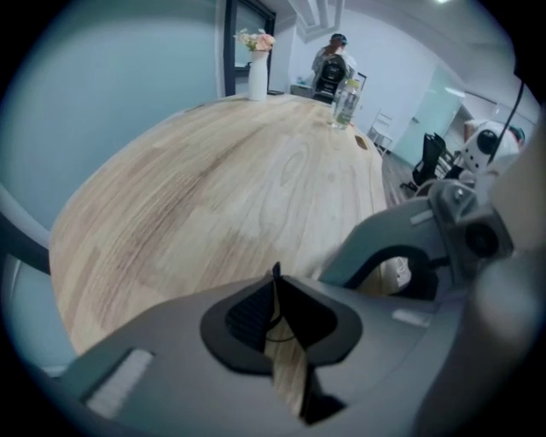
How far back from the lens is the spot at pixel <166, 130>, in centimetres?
28.9 centimetres.
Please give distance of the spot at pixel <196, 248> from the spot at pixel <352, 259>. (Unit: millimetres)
143 millimetres.
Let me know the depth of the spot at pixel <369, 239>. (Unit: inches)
2.8 inches.
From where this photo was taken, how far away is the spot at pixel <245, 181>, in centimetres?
18.2 centimetres.
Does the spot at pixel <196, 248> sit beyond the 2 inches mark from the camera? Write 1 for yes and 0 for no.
1
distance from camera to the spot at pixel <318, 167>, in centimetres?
22.4 centimetres.
